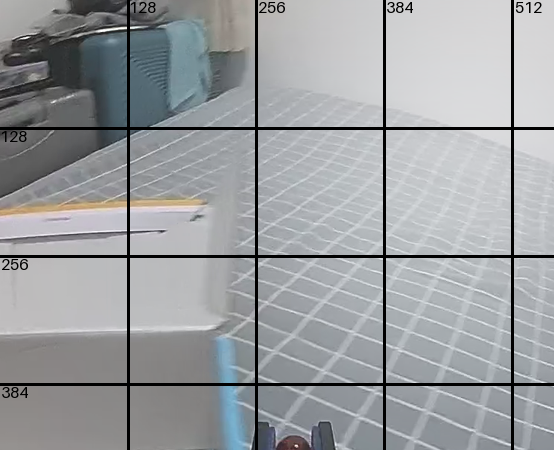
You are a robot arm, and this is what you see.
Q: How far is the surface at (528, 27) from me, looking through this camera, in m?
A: About 0.938 metres.
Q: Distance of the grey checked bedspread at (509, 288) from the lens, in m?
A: About 0.590 metres.
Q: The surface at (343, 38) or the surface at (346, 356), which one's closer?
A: The surface at (346, 356).
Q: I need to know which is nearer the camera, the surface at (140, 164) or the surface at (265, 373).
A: The surface at (265, 373).
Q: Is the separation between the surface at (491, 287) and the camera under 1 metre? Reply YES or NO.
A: YES.
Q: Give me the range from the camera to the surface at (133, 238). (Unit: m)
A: About 0.483 metres.
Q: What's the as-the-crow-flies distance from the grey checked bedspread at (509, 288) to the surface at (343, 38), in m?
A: About 0.851 metres.
